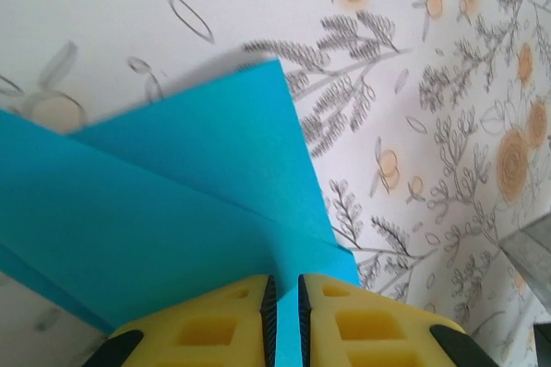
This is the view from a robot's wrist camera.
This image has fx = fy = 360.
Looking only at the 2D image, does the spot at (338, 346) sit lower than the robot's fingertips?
yes
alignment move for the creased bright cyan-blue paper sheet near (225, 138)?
left: 0.6 inches, up: 1.5 inches
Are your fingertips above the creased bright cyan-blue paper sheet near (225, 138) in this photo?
no
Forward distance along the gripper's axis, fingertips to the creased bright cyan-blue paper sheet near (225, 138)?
0.3 inches
